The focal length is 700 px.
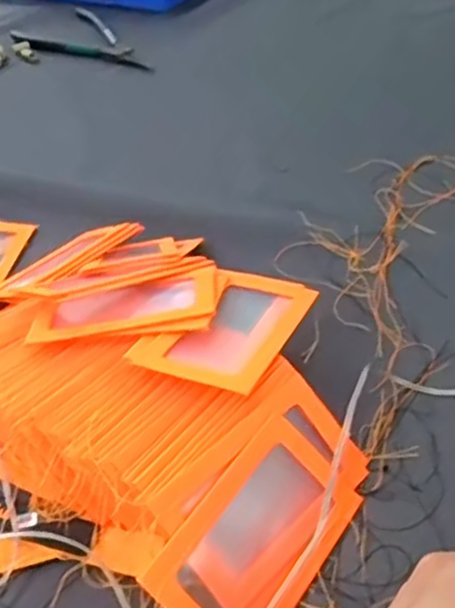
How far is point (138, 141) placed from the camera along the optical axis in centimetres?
67.5

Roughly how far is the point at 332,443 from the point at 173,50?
0.603 m

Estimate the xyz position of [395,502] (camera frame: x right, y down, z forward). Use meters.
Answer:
(0.083, 0.098, 0.338)

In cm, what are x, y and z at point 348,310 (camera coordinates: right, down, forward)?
(8.0, 0.5, 45.8)

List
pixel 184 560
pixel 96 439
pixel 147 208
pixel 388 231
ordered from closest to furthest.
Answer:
1. pixel 184 560
2. pixel 96 439
3. pixel 388 231
4. pixel 147 208

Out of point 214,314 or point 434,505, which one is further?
point 214,314

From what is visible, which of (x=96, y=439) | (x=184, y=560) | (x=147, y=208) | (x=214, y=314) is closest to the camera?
(x=184, y=560)

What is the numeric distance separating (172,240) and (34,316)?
14.9cm

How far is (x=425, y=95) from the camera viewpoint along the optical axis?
0.963 meters

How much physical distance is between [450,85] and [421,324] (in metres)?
0.608

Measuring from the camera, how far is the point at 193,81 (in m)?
0.746

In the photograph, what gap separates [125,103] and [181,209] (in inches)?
9.25

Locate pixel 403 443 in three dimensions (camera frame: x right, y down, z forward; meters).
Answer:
(0.094, 0.075, 0.366)

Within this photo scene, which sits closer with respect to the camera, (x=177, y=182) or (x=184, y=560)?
(x=184, y=560)

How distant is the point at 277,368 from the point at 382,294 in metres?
0.137

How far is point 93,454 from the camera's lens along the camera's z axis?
1.062 feet

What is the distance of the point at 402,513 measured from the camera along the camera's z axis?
33.3 cm

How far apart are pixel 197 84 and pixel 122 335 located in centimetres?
43.8

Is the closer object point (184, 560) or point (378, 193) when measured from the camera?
point (184, 560)

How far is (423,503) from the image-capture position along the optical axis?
1.104 ft

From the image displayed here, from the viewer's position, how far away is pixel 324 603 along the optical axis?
0.304 m

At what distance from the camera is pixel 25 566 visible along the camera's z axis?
13.30 inches

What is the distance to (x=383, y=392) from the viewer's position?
39.4 centimetres
